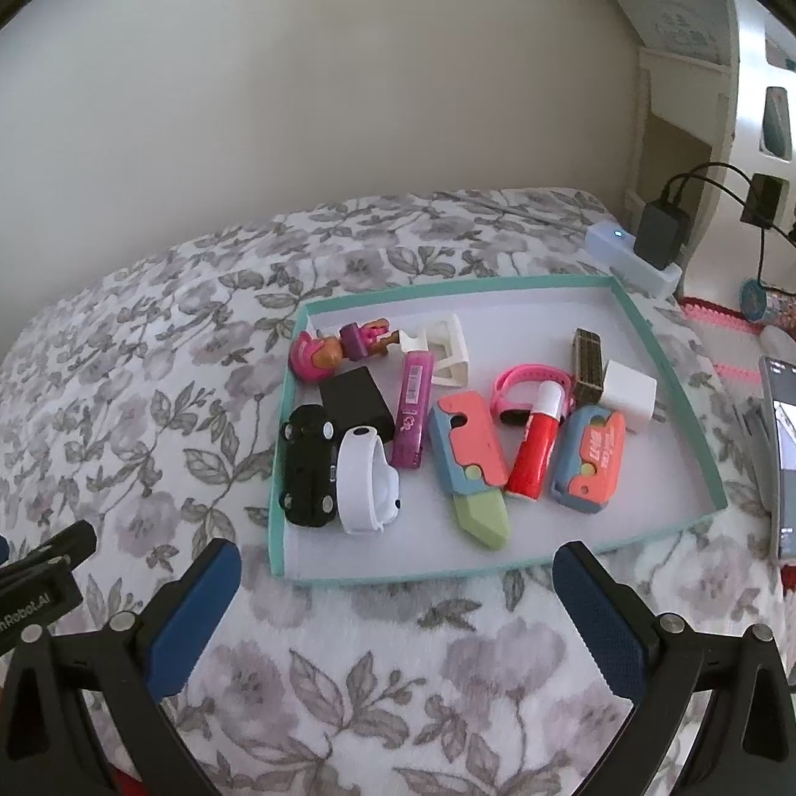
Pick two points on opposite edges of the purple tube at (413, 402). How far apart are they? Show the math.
True size ≈ 7.9 cm
Opposite edges: (405, 469), (420, 349)
Apparent size = √((420 − 405)² + (469 − 349)²) = 121 px
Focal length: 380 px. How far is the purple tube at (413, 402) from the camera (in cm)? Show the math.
Depth = focal length × true size ÷ apparent size = 380 × 7.9 ÷ 121 = 24.8 cm
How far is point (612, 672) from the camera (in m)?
0.064
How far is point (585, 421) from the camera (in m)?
0.219
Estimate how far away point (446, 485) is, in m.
0.220
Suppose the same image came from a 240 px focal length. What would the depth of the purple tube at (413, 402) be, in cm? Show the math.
Depth = focal length × true size ÷ apparent size = 240 × 7.9 ÷ 121 = 15.7 cm
